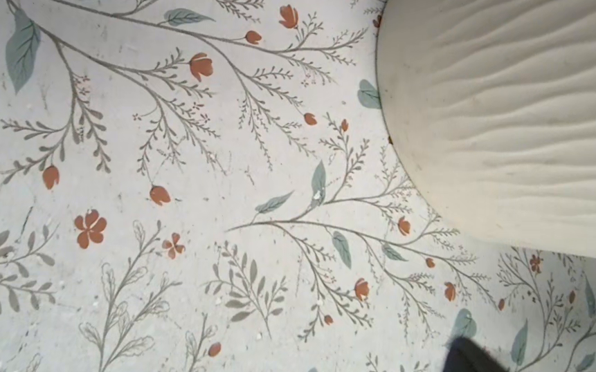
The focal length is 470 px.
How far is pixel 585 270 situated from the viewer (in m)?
0.456

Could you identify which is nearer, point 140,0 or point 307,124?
point 140,0

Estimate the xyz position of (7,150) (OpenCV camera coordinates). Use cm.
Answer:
(-14.0, -1.5, 20.4)

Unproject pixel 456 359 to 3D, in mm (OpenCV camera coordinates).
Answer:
(29, 30, 103)

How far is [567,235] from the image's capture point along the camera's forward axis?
298 mm

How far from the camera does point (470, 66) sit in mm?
275

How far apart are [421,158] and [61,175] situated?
225mm

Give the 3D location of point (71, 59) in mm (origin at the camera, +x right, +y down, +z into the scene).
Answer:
(-118, -61, 222)

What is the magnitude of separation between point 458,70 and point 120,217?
0.203 metres

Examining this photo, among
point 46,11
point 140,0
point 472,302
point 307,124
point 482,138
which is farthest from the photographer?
point 472,302

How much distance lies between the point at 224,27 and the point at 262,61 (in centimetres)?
3.2

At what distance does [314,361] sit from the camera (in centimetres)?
29.8

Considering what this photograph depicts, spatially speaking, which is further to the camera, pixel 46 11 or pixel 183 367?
pixel 183 367

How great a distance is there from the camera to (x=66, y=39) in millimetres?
220

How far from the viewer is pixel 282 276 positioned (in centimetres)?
28.9

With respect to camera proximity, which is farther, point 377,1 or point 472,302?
point 472,302

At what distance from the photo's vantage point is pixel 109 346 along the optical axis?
0.757 feet

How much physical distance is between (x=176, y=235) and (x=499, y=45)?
194 mm

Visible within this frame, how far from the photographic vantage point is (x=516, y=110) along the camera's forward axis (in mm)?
261

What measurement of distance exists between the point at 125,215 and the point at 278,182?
9.5 centimetres

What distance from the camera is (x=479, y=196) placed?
0.314 m

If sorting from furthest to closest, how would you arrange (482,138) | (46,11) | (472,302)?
1. (472,302)
2. (482,138)
3. (46,11)

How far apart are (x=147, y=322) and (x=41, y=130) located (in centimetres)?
10.6
